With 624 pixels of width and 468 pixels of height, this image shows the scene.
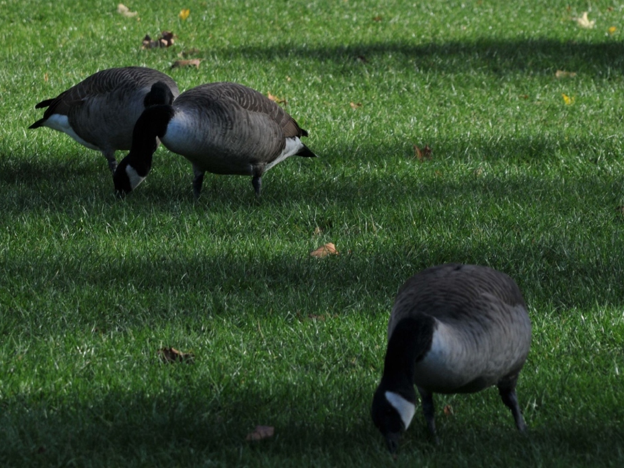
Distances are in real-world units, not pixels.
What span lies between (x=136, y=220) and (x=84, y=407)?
16.5 feet

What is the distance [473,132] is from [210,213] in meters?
4.99

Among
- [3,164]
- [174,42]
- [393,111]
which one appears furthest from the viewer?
[174,42]

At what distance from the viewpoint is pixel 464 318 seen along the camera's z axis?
7152 millimetres

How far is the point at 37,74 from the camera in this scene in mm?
21267

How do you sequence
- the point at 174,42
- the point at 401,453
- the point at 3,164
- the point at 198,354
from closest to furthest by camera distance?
the point at 401,453 → the point at 198,354 → the point at 3,164 → the point at 174,42

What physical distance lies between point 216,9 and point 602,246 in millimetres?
16754

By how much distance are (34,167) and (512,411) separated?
867 centimetres

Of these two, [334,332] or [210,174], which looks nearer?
[334,332]

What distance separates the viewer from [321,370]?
29.8ft

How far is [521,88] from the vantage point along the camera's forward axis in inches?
837

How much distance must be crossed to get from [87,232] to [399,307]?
5419 mm

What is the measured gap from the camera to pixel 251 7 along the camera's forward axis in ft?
93.5

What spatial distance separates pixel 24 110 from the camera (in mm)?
18954

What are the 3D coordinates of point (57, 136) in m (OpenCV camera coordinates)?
(-2.45, -0.93, 17.63)

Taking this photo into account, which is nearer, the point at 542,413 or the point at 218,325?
the point at 542,413

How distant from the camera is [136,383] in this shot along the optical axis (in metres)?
8.62

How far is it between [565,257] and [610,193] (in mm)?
2641

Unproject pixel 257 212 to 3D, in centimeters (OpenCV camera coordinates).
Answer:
(-40, -16, 1362)

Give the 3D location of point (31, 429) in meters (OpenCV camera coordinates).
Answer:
(-1.18, 0.82, 7.73)

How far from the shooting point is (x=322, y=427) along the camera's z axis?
7875 millimetres

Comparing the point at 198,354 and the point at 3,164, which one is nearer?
the point at 198,354

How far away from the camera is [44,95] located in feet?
64.9
